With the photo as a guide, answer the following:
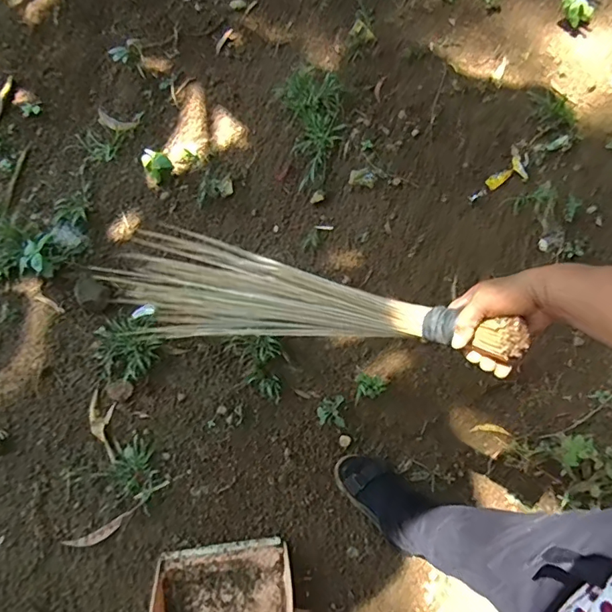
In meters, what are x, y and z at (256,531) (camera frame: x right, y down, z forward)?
(-0.108, 0.492, 1.053)

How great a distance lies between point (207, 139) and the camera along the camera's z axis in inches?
52.78

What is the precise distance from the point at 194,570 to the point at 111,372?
476 mm

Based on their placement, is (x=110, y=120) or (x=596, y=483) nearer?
(x=596, y=483)

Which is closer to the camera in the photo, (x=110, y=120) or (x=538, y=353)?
(x=538, y=353)

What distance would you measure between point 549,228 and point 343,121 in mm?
582

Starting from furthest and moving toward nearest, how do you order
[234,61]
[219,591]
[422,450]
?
[234,61]
[422,450]
[219,591]

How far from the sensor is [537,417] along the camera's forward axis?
1.08m

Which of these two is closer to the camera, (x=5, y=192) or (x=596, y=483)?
(x=596, y=483)

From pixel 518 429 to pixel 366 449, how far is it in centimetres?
34.3

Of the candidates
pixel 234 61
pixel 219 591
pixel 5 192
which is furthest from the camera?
pixel 234 61

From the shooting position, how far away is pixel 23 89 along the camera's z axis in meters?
1.42

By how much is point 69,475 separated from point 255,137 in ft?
3.15

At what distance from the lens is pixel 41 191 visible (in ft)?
4.26

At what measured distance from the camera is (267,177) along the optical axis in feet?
4.27

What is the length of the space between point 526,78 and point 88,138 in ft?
3.96

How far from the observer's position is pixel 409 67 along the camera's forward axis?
1.32m

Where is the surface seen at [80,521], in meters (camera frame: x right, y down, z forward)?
(-0.488, 0.467, 1.041)

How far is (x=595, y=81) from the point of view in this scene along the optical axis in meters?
1.28

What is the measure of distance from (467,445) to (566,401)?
0.783ft

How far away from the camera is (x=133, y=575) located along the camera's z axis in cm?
101.3

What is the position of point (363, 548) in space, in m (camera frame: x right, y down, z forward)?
(0.128, 0.535, 1.063)

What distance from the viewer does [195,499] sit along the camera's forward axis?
3.509ft
